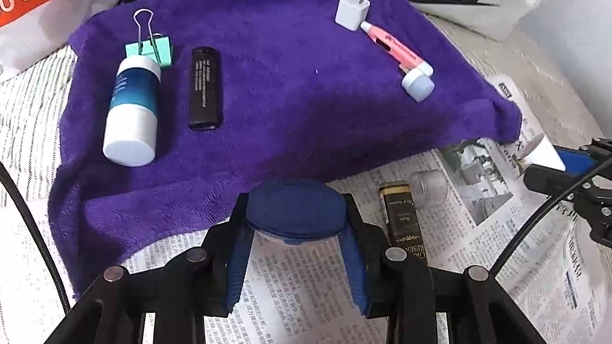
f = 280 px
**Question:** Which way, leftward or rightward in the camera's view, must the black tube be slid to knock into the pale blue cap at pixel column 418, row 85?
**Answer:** rightward

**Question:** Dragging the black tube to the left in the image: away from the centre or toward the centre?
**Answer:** away from the centre

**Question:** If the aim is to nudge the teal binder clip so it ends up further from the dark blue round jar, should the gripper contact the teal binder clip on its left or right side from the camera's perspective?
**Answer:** right

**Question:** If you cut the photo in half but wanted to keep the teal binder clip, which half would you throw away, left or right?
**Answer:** right

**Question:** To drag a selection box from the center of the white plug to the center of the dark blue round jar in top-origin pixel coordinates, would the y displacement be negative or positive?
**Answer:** positive

